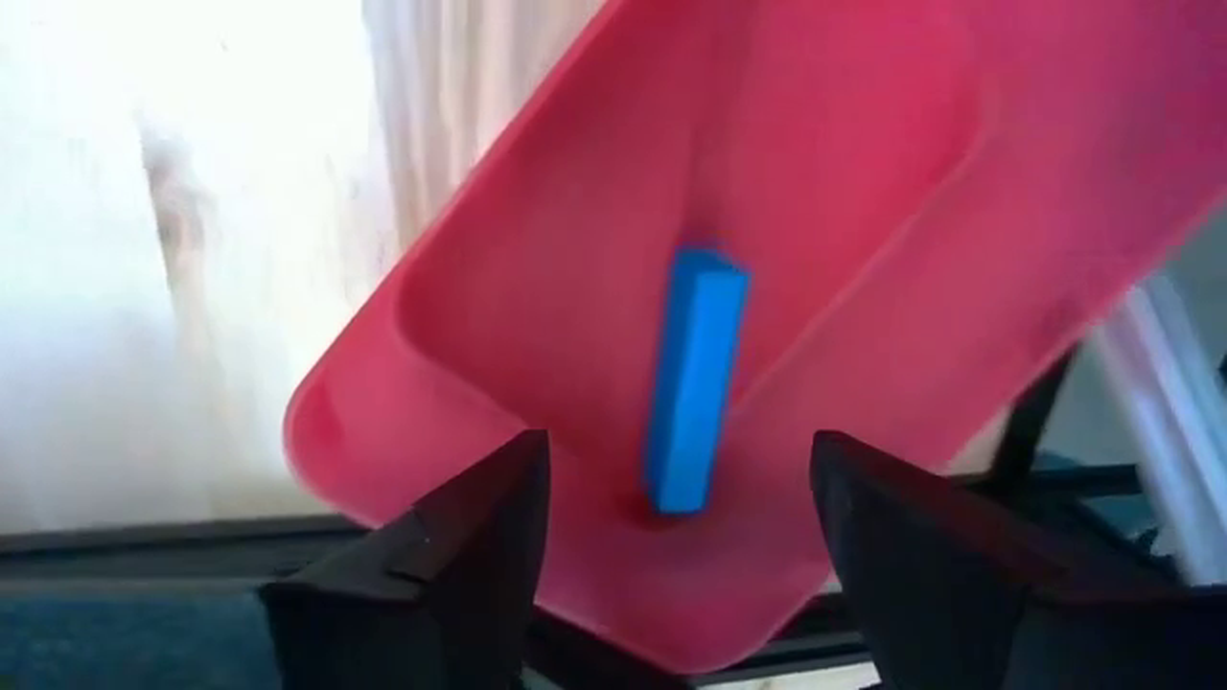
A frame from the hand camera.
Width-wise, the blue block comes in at 2.1 cm.
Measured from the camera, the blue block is 17.0 cm away.
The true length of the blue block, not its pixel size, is 7.9 cm.
